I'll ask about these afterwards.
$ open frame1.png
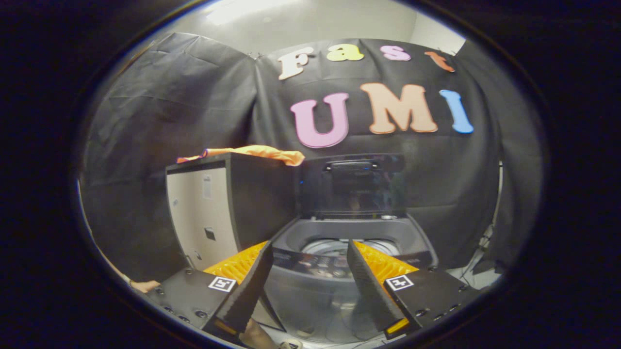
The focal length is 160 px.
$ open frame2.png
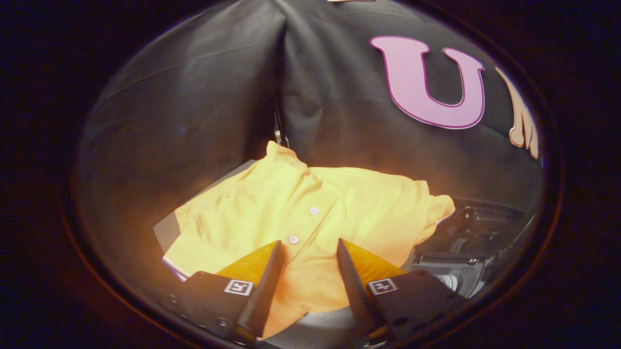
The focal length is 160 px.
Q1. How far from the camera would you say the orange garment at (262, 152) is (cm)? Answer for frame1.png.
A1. roughly 39.7 centimetres

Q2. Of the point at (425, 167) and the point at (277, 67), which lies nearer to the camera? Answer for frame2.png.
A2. the point at (277, 67)

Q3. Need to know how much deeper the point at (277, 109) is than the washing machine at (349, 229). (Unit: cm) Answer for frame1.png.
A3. roughly 32.8 centimetres

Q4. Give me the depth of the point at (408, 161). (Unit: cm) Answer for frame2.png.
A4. roughly 43.3 centimetres

